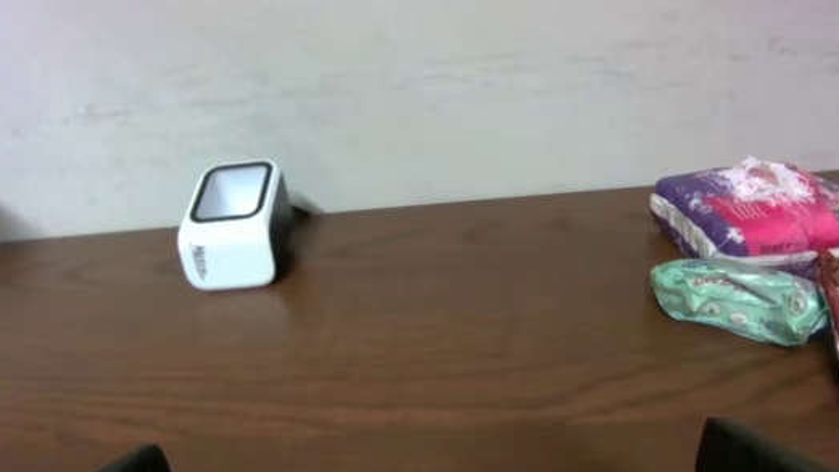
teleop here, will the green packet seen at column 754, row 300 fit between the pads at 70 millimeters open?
yes
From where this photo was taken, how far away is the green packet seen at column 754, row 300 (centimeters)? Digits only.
34.9
